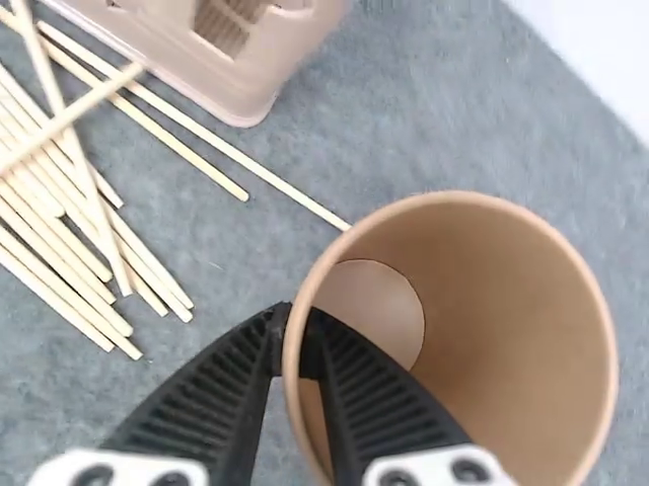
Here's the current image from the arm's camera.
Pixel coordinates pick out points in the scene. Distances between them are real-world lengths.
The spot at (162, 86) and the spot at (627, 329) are 41.5 centimeters apart.
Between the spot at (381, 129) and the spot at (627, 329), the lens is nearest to the spot at (381, 129).
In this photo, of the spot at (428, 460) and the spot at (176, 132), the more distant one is the spot at (176, 132).
